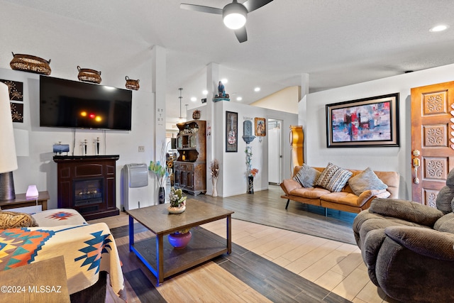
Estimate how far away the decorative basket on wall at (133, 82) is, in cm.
424.2
